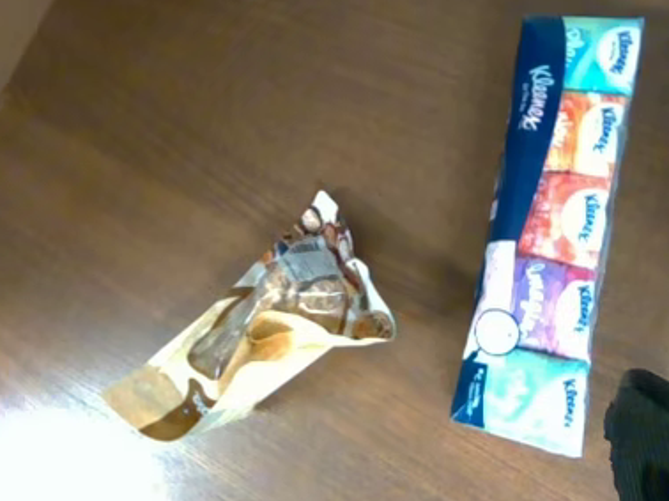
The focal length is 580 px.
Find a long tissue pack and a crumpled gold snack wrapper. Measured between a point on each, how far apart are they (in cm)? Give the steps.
Long tissue pack: pixel (553, 231), depth ≈ 34.3 cm
Crumpled gold snack wrapper: pixel (268, 319), depth ≈ 39.4 cm
Offset in the image plane ≈ 18.6 cm
Depth offset = 39.4 - 34.3 = 5.1 cm
Straight-line distance = √(offset in the image plane² + depth offset²) = √(18.6² + 5.1²) = 19.3 cm
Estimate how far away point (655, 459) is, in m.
0.085
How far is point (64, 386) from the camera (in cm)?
48.5
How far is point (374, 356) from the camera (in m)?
0.414
